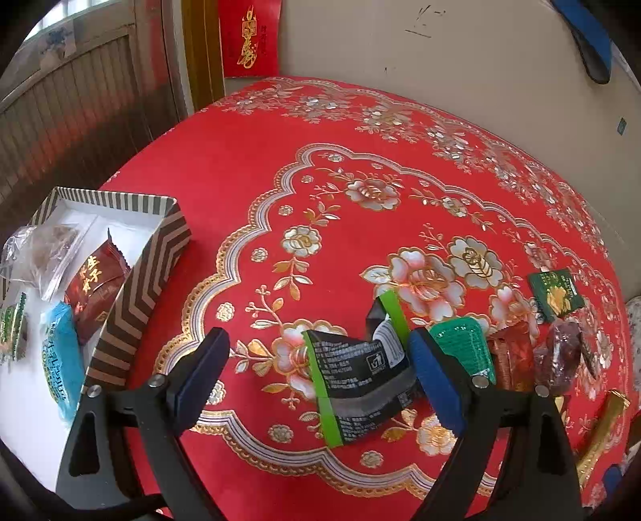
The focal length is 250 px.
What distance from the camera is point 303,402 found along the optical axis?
4.46 inches

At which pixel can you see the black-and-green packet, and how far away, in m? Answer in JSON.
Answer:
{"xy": [360, 380], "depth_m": 0.092}

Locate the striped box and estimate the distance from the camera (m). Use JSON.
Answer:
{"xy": [144, 280], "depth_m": 0.117}

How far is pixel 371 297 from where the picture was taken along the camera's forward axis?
15.0 cm

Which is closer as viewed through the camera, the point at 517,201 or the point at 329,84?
the point at 517,201

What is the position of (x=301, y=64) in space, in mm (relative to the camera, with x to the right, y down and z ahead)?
(-37, -442, 411)

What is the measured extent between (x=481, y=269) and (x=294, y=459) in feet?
0.622

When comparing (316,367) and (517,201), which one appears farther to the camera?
(517,201)

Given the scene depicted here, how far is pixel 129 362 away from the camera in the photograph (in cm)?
10.6

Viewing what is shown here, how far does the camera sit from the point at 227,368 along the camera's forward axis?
119 mm

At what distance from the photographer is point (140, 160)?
22.8 centimetres

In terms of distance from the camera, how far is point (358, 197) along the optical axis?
0.201m

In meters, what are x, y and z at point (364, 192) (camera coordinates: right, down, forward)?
(0.041, -0.062, 0.205)

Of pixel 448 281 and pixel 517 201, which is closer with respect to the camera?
pixel 448 281

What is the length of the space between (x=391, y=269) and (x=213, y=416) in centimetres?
14.3

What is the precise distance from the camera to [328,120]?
0.288 meters

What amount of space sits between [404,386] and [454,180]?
0.773 ft

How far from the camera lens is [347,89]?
38.9 centimetres

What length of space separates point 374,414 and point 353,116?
352 mm
